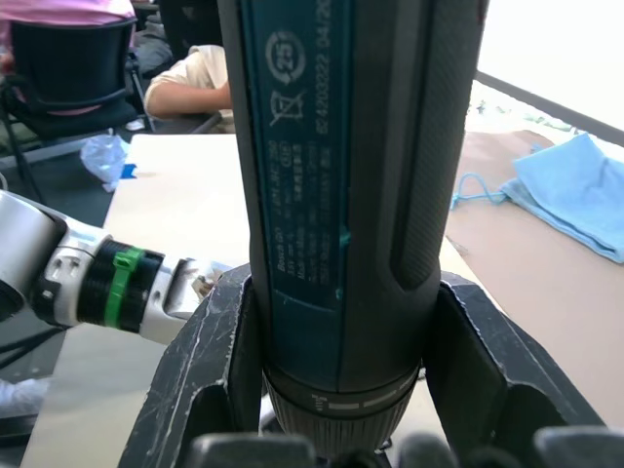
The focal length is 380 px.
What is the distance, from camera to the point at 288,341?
72 mm

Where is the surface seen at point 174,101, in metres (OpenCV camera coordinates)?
(-0.350, -0.316, 0.944)

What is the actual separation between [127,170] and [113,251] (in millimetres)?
316

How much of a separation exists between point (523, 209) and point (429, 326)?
20.21 inches

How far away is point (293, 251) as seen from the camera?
0.06 meters

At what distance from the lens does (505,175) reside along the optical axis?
591 mm

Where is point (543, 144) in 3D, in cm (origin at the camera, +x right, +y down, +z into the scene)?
(41.5, -15.5, 69.8)

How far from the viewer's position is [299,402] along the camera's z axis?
78mm

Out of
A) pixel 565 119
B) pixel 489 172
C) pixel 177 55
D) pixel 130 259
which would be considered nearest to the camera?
pixel 130 259

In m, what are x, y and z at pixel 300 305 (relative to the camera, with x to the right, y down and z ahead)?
(-0.003, 0.013, 0.066)

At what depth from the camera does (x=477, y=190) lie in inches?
21.44

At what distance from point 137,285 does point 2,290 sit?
0.236 ft

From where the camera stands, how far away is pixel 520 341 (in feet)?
0.21

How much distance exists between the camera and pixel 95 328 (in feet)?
1.00

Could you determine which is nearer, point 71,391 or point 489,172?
point 71,391

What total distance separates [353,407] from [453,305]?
0.03 meters

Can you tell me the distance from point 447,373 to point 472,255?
0.38 m

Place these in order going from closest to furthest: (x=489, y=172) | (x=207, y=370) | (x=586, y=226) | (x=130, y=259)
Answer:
(x=207, y=370), (x=130, y=259), (x=586, y=226), (x=489, y=172)

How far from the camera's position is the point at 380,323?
6.6 cm

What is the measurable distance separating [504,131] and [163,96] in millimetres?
788

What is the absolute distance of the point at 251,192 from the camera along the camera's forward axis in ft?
0.20

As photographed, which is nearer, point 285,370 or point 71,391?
point 285,370

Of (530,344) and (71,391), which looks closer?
(530,344)
